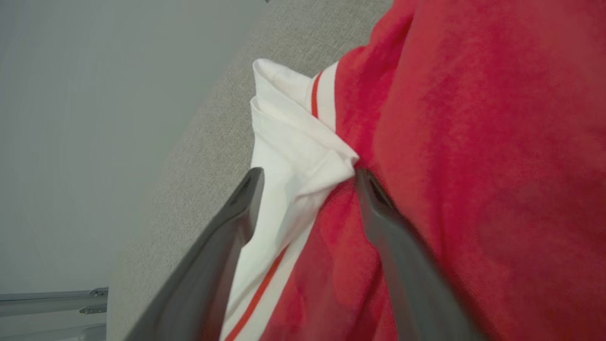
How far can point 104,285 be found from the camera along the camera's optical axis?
719mm

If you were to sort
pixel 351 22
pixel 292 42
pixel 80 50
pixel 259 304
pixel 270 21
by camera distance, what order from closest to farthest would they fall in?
pixel 259 304, pixel 351 22, pixel 292 42, pixel 270 21, pixel 80 50

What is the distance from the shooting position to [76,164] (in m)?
0.488

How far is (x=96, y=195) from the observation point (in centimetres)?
55.0

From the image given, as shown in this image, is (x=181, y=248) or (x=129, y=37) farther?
(x=129, y=37)

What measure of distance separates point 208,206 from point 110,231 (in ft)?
2.191

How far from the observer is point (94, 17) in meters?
0.371

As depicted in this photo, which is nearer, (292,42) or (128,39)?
(292,42)

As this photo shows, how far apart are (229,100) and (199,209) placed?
97mm

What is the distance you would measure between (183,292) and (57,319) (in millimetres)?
987

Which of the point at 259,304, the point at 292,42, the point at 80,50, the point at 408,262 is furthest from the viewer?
the point at 80,50

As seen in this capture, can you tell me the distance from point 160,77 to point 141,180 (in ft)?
0.904

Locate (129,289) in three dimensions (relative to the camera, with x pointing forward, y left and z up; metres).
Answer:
(0.233, 0.180, -0.132)

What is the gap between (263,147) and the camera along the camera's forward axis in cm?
13.5

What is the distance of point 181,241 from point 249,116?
114 millimetres

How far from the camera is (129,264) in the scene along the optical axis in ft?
0.814

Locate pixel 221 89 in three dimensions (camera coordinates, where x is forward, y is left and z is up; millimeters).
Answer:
(230, 80, 74)

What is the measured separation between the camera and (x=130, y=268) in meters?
0.245

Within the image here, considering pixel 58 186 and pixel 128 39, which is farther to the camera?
pixel 58 186

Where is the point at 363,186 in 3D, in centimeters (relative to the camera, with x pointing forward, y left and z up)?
(9.1, -2.4, -0.9)

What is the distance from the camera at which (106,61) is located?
0.414 m

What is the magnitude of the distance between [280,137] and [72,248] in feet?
2.648

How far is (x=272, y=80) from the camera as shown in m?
0.134
